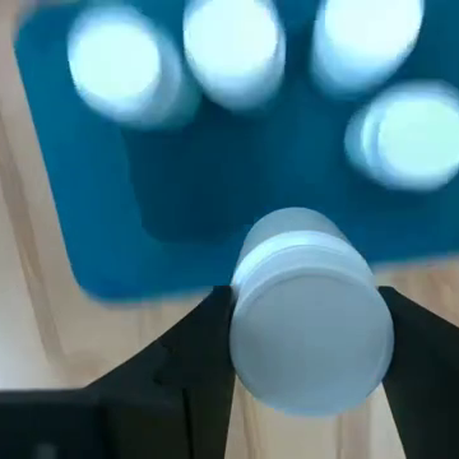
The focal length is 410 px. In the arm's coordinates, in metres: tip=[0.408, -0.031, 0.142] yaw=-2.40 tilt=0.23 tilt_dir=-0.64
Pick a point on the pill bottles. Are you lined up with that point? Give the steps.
Pill bottles: at (310, 324)
Spot straight below the gripper: (305, 305)
Offset right in the image ≈ 0.000 m
Offset up in the image ≈ 0.003 m
Image right, in the arm's axes = (cos(yaw), sin(yaw)) = (cos(-2.40), sin(-2.40)) = (-0.737, -0.675)
Image up, in the arm's axes = (-sin(yaw), cos(yaw)) = (0.675, -0.737)
Move = offset right · image right + offset up · image up = 0.000 · (-0.737, -0.675) + 0.003 · (0.675, -0.737) = (0.002, -0.002) m
Target = tip + move = (0.408, -0.031) + (0.002, -0.002) = (0.410, -0.033) m
Distance to move = √(0.002² + (-0.002)²) = 0.003 m
Lined up (within 0.02 m)? 0.003 < 0.02, so yes
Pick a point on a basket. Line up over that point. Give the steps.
Basket: at (277, 191)
Spot straight below the gripper: (305, 305)
Offset right in the image ≈ -0.011 m
Offset up in the image ≈ 0.028 m
Image right, in the arm's axes = (cos(yaw), sin(yaw)) = (cos(-2.40), sin(-2.40)) = (-0.737, -0.675)
Image up, in the arm's axes = (-sin(yaw), cos(yaw)) = (0.675, -0.737)
Move = offset right · image right + offset up · image up = -0.011 · (-0.737, -0.675) + 0.028 · (0.675, -0.737) = (0.027, -0.013) m
Target = tip + move = (0.408, -0.031) + (0.027, -0.013) = (0.435, -0.044) m
Distance to move = √(0.027² + (-0.013)²) = 0.030 m
Lined up before the move (within 0.02 m)? 0.030 ≥ 0.02, so no
